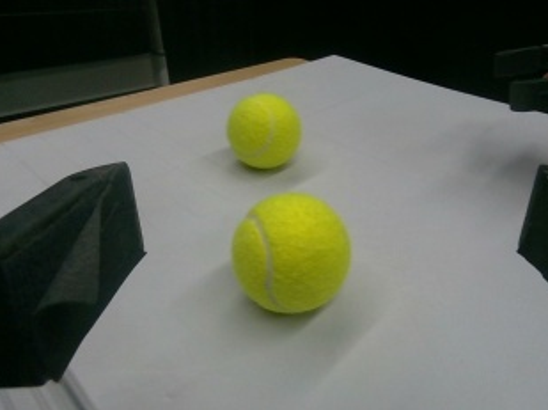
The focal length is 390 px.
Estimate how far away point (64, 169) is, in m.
0.34
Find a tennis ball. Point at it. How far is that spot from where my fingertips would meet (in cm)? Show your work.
Where the fingertips would meet: pixel (329, 184), depth ~ 10.8 cm
Tennis ball: pixel (289, 247), depth ~ 18.9 cm
Forward = object depth - fingertip depth = 18.9 - 10.8 = 8.1 cm
Right of the fingertips ~ -1.6 cm
Down from the fingertips ~ 2.7 cm
Total distance = sqrt(forward**2 + right**2 + down**2) = sqrt(8.1**2 + (-1.6)**2 + 2.7**2) = 8.7 cm
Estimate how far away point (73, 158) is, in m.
0.35
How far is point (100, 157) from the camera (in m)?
0.36
